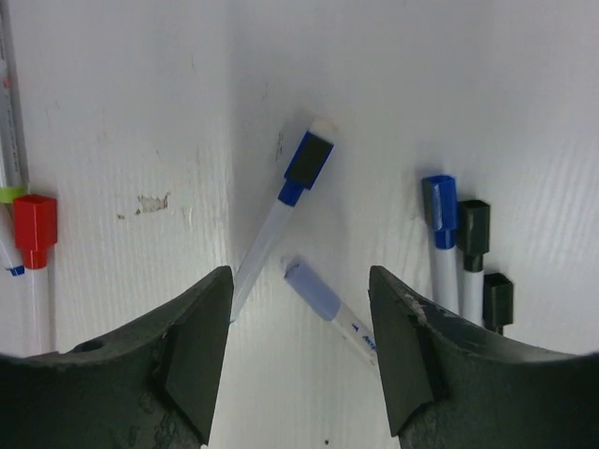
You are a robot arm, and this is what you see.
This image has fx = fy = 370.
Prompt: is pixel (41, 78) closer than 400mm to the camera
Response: Yes.

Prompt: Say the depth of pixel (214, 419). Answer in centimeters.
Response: The distance from the camera to pixel (214, 419) is 20.8cm.

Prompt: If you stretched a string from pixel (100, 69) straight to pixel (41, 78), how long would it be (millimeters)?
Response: As the crow flies, pixel (100, 69) to pixel (41, 78) is 26mm.

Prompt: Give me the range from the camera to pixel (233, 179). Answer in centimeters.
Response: Pixel (233, 179) lies at roughly 16.6cm from the camera.

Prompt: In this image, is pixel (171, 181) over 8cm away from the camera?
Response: Yes.

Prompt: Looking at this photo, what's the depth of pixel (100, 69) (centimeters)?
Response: The depth of pixel (100, 69) is 15.2cm.

